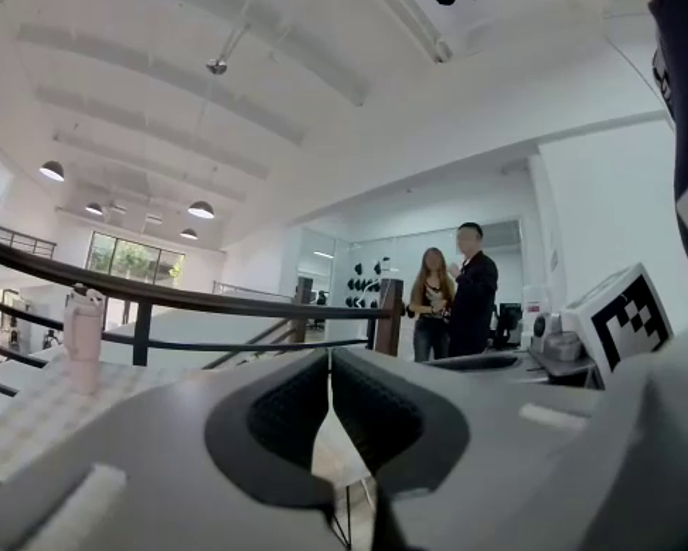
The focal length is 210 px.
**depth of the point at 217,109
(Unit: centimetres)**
187.3cm

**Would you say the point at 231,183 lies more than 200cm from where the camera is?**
Yes

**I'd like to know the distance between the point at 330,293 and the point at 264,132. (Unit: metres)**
3.015m

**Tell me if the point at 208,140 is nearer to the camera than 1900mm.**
No

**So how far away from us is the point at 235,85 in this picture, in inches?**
63.6in

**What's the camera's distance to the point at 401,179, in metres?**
1.763m

